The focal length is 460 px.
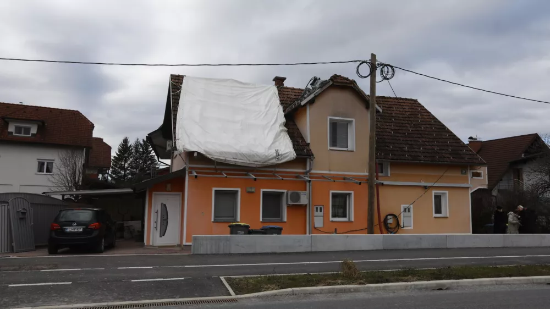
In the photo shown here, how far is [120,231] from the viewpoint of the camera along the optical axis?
75.9 feet

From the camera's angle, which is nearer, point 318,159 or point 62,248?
point 62,248

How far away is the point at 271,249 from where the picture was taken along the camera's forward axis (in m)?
15.2

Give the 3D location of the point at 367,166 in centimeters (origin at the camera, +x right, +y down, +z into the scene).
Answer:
(415, 55, 2059)

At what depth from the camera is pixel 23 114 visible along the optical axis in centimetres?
3744

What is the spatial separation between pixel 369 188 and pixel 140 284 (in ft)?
34.9

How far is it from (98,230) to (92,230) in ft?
0.70

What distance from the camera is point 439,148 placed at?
874 inches

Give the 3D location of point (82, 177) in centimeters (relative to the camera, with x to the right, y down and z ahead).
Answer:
(-1445, 175, 3447)

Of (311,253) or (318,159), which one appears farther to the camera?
(318,159)

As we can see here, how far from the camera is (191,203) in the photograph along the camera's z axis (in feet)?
57.4

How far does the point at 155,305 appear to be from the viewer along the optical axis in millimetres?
7770

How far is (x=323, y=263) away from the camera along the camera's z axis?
513 inches

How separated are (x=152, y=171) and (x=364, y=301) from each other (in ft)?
60.3

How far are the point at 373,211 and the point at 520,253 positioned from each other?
5223mm

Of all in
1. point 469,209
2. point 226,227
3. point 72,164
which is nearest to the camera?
point 226,227

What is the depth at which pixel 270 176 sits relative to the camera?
18.9 meters

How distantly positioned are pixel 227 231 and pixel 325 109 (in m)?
6.82

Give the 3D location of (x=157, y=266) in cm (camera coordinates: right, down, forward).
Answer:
(-305, 289, 1188)

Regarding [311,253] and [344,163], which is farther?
[344,163]

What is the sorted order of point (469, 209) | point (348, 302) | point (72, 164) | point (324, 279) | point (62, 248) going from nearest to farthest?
point (348, 302) < point (324, 279) < point (62, 248) < point (469, 209) < point (72, 164)

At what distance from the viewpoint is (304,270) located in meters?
11.5

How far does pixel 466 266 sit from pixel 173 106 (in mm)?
12584
